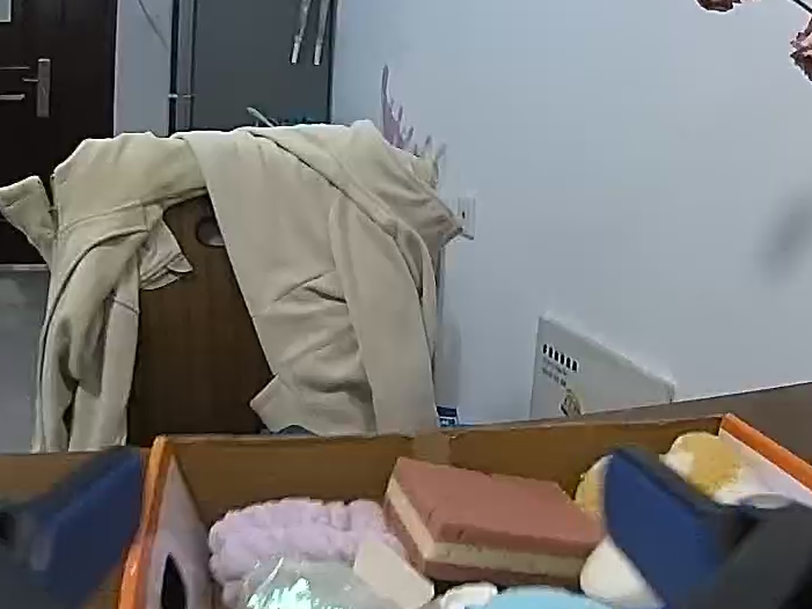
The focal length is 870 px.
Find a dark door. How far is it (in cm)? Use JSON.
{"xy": [11, 64], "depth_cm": 423.9}
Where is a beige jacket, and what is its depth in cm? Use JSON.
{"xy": [334, 262], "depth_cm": 111.7}
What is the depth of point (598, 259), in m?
1.448
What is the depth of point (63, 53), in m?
4.322
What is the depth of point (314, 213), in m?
1.119
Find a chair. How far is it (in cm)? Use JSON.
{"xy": [196, 330], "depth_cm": 108.4}
